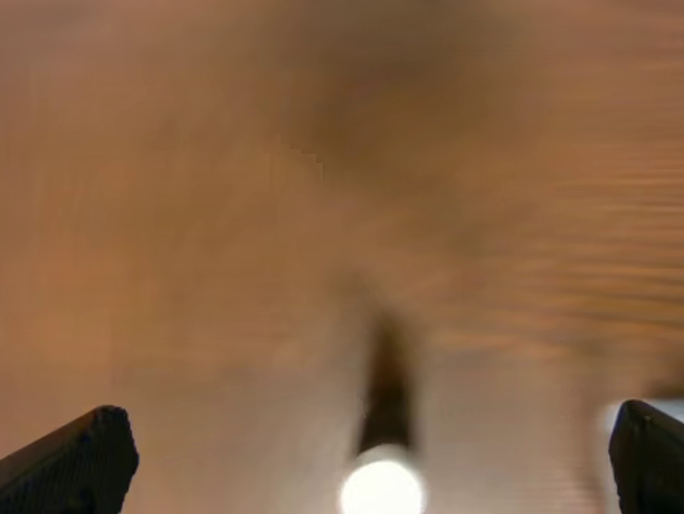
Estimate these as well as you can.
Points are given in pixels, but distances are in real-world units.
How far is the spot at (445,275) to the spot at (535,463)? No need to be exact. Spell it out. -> Thirteen centimetres
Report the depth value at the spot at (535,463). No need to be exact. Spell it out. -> Thirty centimetres
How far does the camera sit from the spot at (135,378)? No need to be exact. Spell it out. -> Thirty-four centimetres
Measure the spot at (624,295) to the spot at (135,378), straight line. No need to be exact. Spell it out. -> Thirty-two centimetres
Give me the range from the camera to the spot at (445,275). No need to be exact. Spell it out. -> Thirty-two centimetres
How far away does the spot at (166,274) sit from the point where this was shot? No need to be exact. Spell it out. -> Thirty-four centimetres
